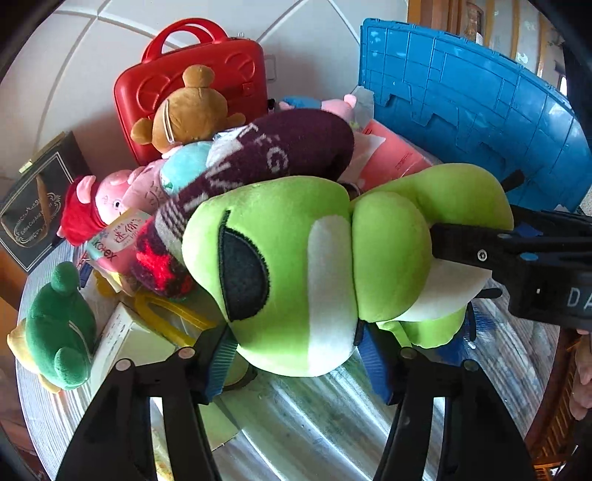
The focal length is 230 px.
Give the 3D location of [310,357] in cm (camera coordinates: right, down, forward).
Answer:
(0.8, 5.1, 9.9)

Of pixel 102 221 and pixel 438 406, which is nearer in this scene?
pixel 438 406

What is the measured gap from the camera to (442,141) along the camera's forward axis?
33.6cm

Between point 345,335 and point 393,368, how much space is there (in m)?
0.032

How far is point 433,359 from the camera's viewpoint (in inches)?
6.52

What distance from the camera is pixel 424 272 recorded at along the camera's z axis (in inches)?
3.40

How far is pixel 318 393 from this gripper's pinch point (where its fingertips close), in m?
0.101

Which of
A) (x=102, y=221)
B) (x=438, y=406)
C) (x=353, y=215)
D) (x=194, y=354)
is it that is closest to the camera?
(x=194, y=354)

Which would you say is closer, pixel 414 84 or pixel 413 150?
pixel 413 150

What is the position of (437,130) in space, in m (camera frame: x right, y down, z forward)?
(0.276, -0.231, 0.328)

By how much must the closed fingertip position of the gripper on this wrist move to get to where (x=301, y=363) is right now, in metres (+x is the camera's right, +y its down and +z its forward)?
(0.003, 0.021, -0.030)

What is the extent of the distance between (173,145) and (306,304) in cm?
25.1

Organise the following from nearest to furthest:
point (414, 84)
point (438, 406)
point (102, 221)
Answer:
1. point (438, 406)
2. point (102, 221)
3. point (414, 84)

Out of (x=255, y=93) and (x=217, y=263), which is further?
(x=255, y=93)

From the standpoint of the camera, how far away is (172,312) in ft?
0.609

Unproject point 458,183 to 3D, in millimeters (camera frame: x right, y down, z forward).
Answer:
(78, -31, 84)

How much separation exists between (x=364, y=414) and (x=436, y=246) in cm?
15.9

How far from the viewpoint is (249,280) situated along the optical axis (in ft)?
0.307

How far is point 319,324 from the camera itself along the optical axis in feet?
0.308

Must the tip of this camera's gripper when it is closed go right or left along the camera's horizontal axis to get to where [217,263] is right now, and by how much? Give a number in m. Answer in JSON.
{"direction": "left", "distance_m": 0.034}

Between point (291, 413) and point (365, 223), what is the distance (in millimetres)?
169

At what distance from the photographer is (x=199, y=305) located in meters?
0.195

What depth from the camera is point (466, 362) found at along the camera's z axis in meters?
0.062

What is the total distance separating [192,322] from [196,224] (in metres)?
0.122

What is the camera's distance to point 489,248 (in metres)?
0.072

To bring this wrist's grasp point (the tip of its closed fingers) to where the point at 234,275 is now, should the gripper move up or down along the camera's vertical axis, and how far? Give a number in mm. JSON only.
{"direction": "up", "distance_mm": 24}

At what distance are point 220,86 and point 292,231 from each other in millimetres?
364
